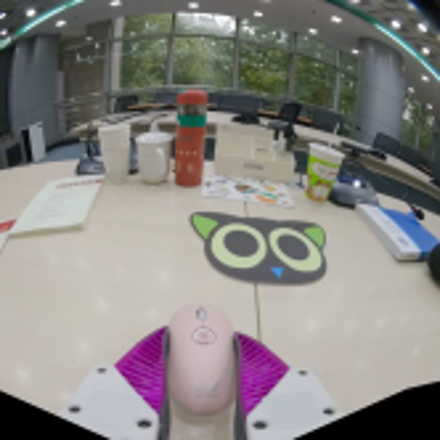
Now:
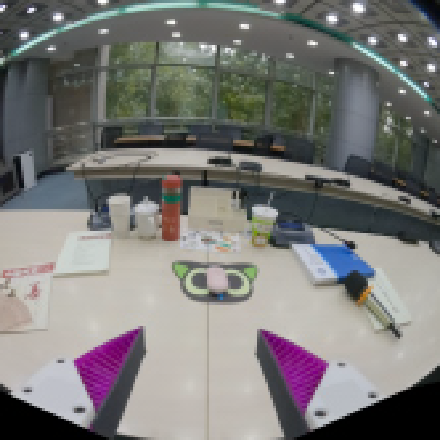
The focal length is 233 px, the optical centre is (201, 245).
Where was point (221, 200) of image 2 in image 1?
[259, 140]
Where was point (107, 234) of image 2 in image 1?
[96, 179]
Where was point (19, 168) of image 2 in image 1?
[27, 139]
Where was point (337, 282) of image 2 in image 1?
[420, 258]
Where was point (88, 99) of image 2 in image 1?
[101, 70]
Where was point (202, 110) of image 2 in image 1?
[222, 84]
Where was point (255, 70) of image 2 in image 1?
[277, 44]
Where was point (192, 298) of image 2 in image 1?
[226, 272]
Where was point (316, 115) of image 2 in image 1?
[340, 93]
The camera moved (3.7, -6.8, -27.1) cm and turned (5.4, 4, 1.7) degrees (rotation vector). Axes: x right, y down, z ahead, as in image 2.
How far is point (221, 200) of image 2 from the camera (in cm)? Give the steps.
Match in image 1: (259, 140)
Lens distortion: too large to triangulate
Estimated depth ≈ 91.2 cm
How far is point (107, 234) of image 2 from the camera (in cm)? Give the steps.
Match in image 1: (96, 179)
Lens distortion: too large to triangulate
Estimated depth ≈ 79.3 cm
